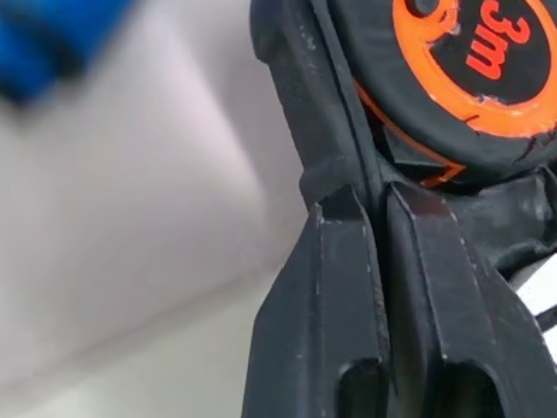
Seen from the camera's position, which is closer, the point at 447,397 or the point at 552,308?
the point at 447,397

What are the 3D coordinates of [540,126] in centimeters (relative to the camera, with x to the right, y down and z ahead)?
(5.3, -1.6, 10.8)

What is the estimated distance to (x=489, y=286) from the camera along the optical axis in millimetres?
69

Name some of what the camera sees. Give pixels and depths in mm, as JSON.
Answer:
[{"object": "tape measure", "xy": [484, 46], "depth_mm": 107}]

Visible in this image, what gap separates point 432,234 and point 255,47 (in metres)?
0.062

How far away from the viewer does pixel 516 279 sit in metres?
0.111

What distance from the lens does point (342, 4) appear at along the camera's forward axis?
4.07 inches

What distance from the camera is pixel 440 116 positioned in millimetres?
101

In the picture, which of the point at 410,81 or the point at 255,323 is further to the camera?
the point at 410,81

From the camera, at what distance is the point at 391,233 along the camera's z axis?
8.3cm

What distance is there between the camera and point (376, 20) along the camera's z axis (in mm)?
103

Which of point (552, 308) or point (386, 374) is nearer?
point (386, 374)

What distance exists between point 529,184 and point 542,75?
0.075ft

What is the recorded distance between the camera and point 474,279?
0.068 m

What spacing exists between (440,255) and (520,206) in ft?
0.157

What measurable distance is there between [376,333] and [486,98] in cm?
6.2

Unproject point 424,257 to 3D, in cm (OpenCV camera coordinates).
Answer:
(1.9, 0.6, 7.1)

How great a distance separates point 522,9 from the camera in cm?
11.2
